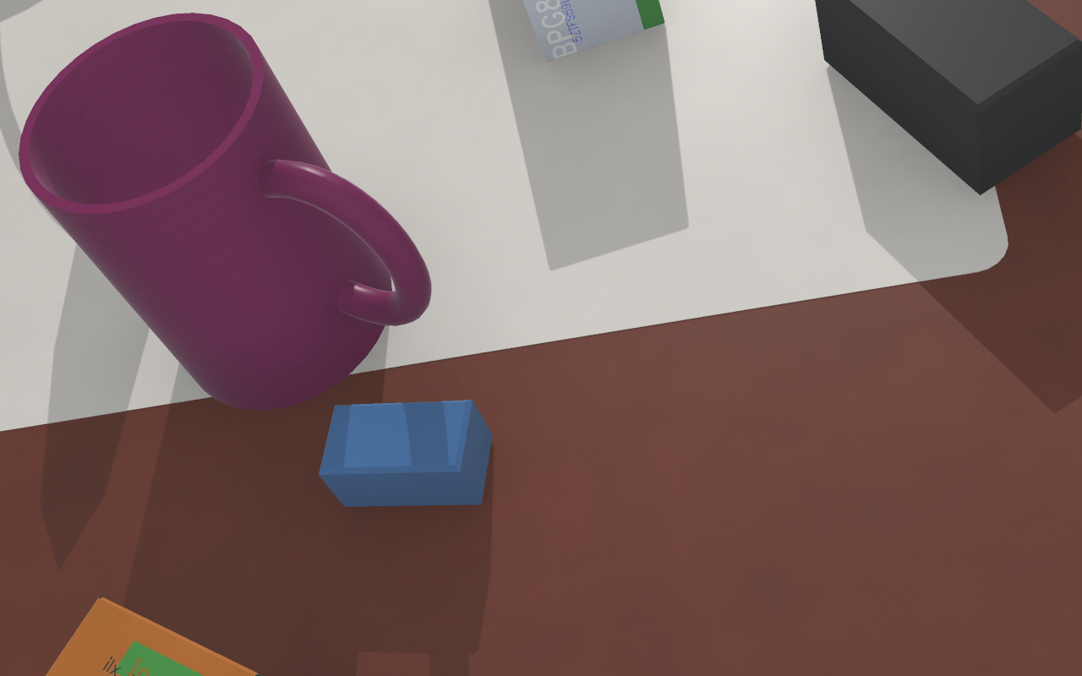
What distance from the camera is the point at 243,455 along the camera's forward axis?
0.43 meters

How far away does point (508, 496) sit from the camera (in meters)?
0.40

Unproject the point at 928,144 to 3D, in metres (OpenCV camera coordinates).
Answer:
(0.113, -0.056, 0.418)

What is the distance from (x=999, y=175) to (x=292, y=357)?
0.21m

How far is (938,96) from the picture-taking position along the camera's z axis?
15.52 inches

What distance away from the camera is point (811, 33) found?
0.46 m

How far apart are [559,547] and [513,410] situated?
47 mm

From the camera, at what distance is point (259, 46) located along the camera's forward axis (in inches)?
20.93

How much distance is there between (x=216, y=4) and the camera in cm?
55.3

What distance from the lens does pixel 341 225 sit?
41.3 centimetres

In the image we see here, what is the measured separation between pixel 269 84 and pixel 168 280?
59 millimetres

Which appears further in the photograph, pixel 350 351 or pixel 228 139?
pixel 350 351

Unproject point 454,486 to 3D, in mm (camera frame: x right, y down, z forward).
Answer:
(-23, 40, 387)

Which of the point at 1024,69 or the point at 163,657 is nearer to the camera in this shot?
the point at 163,657

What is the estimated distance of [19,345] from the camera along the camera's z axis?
1.570 ft

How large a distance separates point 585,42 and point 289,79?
4.38 inches

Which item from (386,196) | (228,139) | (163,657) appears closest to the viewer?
(163,657)
